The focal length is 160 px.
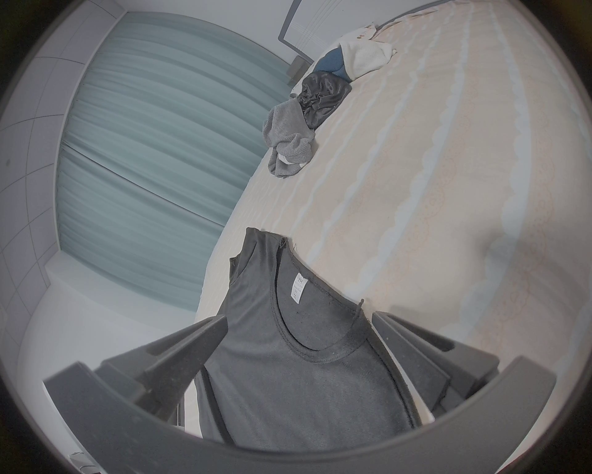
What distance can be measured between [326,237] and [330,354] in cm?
12.2

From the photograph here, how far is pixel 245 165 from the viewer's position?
1.387 metres

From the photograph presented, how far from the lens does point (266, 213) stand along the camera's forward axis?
1.343ft

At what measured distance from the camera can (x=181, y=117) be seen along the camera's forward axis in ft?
3.249

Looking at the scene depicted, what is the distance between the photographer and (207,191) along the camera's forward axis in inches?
54.96

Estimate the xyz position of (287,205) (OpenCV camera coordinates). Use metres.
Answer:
(-0.015, -0.061, 0.316)

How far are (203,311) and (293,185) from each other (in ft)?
2.565

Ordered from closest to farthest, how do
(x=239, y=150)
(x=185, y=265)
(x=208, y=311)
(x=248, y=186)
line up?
(x=208, y=311) → (x=248, y=186) → (x=239, y=150) → (x=185, y=265)

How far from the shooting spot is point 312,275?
17.5 cm

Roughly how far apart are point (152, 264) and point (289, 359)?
91.32 inches

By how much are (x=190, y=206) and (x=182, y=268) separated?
0.866m

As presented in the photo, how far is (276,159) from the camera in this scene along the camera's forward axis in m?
0.459

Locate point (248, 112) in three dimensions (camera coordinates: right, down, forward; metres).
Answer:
(-0.419, -1.105, 1.172)

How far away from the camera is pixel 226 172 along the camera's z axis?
1369 mm

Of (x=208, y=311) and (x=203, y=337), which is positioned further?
(x=208, y=311)

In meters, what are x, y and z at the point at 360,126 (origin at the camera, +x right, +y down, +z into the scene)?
(0.104, -0.175, 0.213)

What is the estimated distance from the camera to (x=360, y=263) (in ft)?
0.442

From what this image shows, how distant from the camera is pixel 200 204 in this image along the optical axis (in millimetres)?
1433

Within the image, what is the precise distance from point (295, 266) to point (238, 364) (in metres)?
0.212

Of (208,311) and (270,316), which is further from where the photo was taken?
(208,311)

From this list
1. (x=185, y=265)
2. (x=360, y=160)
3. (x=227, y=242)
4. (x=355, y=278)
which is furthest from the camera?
(x=185, y=265)

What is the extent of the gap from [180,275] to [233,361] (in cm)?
210.6

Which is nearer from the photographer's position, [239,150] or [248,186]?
[248,186]
